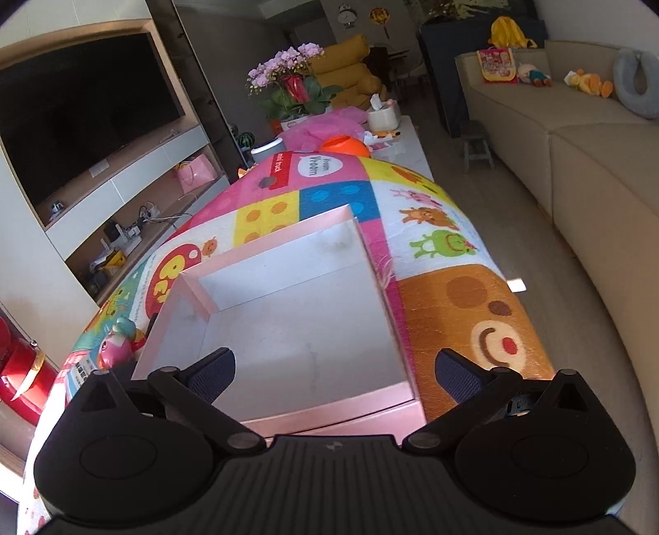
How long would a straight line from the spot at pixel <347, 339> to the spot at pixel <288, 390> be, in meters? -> approx. 0.062 m
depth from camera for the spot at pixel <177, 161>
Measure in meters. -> approx. 2.030 m
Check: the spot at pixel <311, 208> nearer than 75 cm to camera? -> yep
